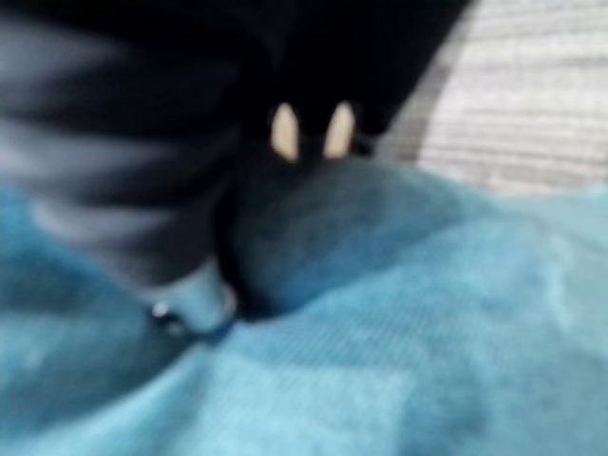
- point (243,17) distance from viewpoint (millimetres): 70
